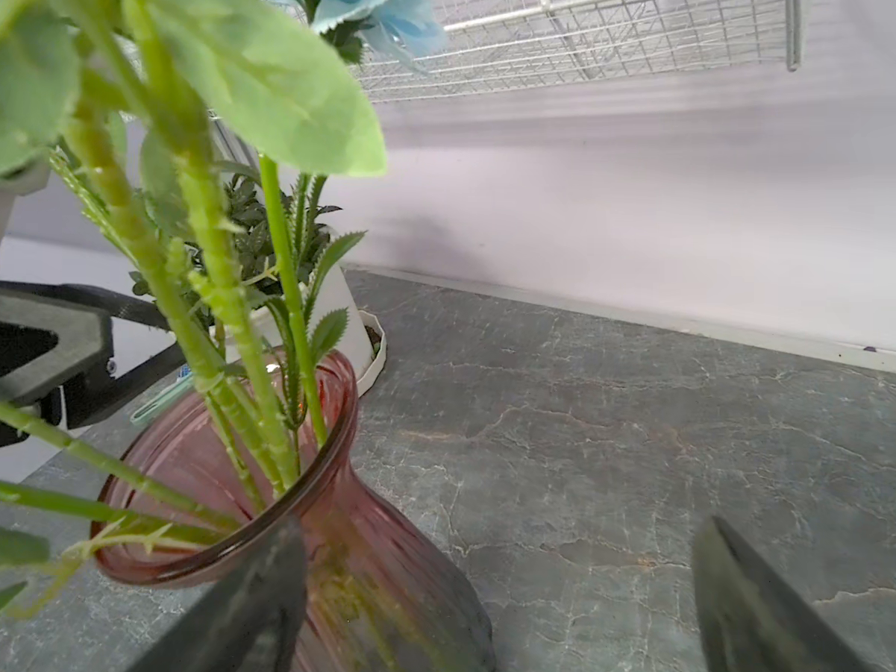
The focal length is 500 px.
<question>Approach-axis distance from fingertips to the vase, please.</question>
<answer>6.8 centimeters</answer>
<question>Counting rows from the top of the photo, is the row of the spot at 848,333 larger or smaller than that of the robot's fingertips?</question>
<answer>smaller</answer>
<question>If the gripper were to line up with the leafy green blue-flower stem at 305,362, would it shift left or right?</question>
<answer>left</answer>
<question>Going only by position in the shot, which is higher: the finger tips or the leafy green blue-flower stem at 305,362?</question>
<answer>the leafy green blue-flower stem at 305,362</answer>
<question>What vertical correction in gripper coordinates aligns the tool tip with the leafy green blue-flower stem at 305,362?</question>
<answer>down: 2.6 centimeters</answer>
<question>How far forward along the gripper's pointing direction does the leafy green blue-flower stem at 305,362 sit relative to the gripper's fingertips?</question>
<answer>9.1 centimeters</answer>
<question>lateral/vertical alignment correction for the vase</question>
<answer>left: 4.6 centimeters / down: 16.4 centimeters</answer>
